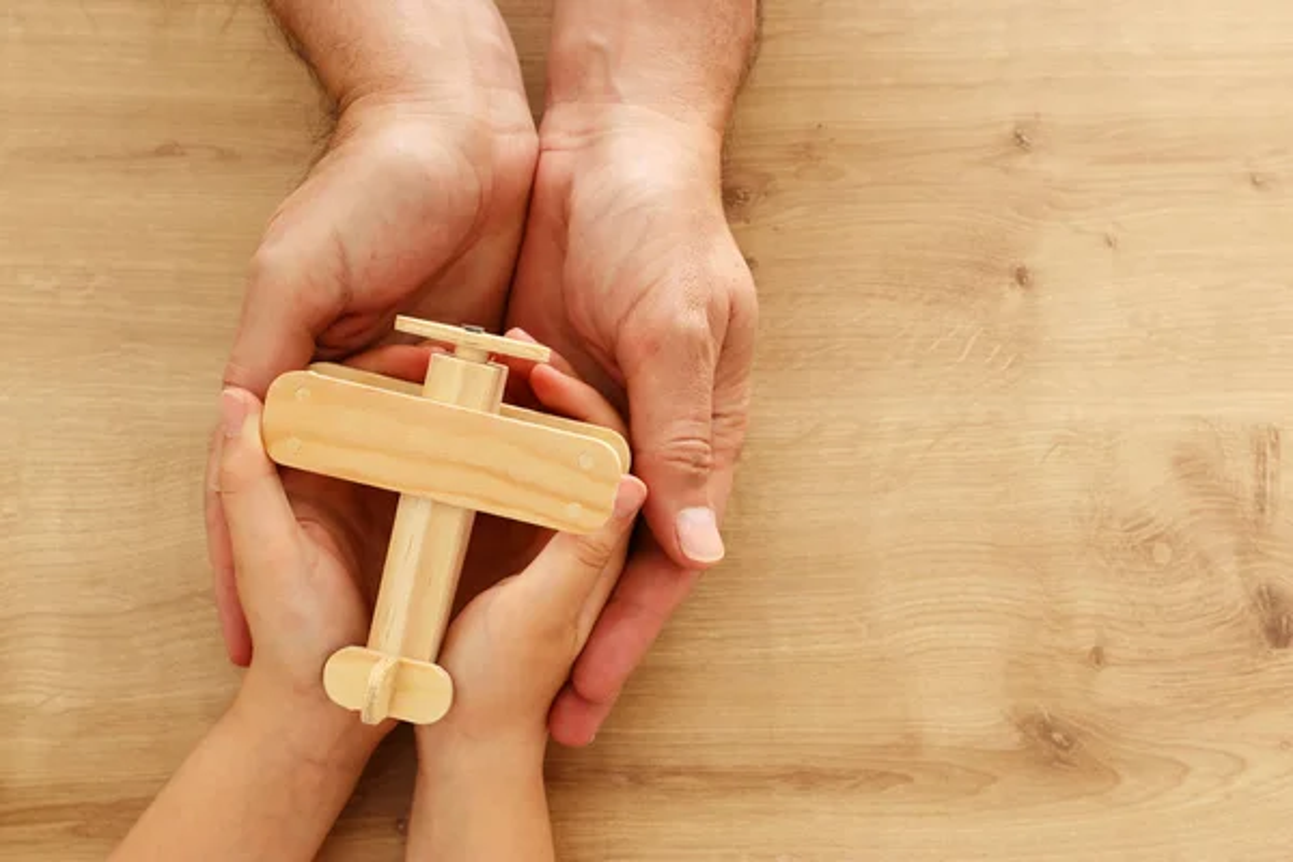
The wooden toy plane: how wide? 0.092 meters
